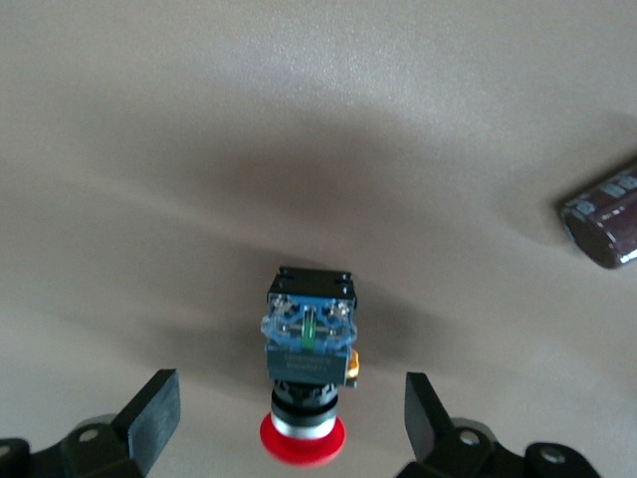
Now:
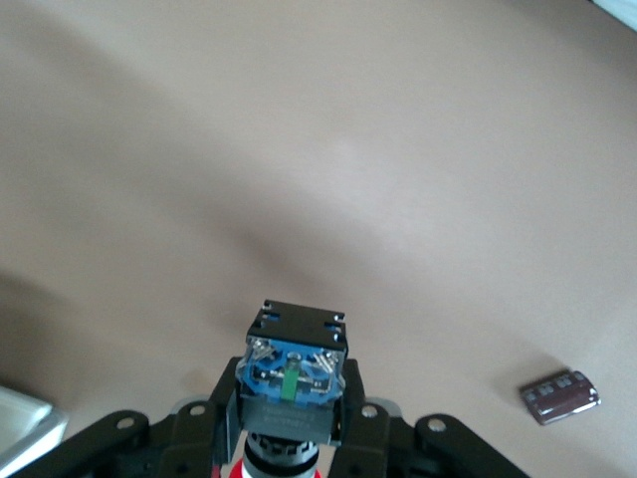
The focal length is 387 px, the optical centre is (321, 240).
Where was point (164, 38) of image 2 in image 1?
out of view
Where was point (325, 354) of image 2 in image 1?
moved
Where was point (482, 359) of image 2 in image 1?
[467, 152]
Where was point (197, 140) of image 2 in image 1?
out of view
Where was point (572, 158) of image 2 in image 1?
out of view
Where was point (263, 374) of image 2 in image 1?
moved
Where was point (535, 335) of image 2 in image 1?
[589, 67]
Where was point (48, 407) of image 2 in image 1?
out of view
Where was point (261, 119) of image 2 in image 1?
out of view
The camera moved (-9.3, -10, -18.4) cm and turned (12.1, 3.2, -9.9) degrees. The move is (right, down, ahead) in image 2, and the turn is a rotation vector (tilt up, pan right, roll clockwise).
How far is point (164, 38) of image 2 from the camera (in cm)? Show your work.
Match in image 1: out of view, so can't triangulate
Depth ≈ 32.4 cm
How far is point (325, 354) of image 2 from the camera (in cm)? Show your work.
Match in image 1: it moved, so can't triangulate
Depth ≈ 13.7 cm
